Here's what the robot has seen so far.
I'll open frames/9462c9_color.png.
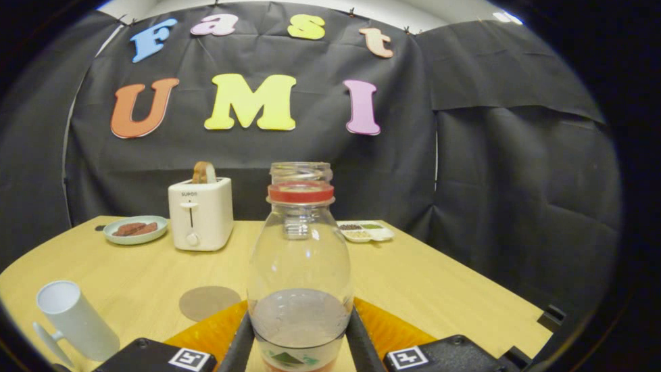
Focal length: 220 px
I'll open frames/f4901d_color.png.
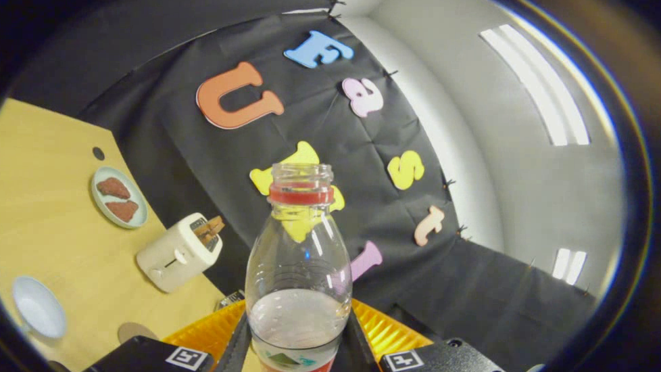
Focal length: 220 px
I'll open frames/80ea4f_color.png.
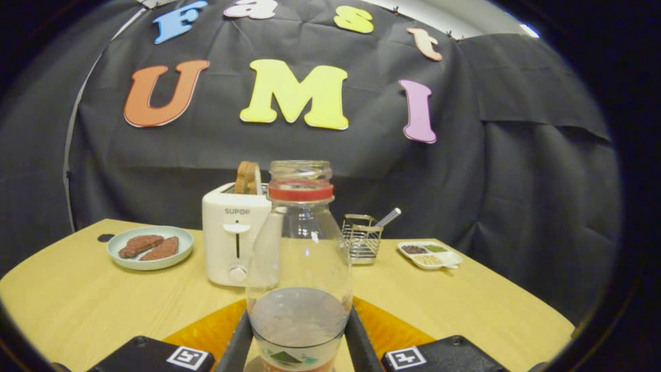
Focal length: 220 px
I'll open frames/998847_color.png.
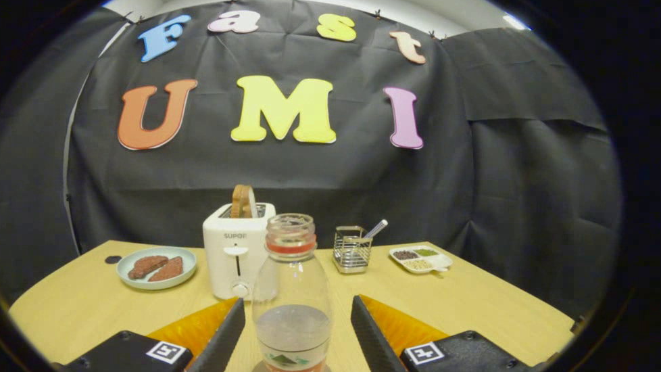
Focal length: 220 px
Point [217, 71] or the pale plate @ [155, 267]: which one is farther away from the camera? point [217, 71]
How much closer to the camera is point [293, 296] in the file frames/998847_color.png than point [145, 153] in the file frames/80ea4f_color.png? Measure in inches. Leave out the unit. 16.2
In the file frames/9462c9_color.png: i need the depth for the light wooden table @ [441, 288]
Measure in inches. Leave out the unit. 12.8
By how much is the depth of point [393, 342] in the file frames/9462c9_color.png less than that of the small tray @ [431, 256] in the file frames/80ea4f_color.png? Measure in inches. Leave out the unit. 15.5
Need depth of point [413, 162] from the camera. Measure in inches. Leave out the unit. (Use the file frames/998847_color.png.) 32.3
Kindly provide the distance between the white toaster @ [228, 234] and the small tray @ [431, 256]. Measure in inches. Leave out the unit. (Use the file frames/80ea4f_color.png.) 17.5
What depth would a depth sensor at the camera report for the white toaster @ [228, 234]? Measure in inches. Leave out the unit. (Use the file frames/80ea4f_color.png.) 10.7
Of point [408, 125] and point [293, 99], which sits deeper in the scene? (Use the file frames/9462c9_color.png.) point [408, 125]
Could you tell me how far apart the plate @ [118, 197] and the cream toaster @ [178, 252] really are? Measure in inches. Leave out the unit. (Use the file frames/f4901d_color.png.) 11.2
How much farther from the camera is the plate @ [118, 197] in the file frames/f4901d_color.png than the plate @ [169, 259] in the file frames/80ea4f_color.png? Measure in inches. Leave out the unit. 3.6
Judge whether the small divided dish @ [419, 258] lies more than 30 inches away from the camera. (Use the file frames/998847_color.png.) No.
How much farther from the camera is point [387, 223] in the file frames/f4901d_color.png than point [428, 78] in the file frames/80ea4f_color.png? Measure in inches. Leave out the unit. 11.1
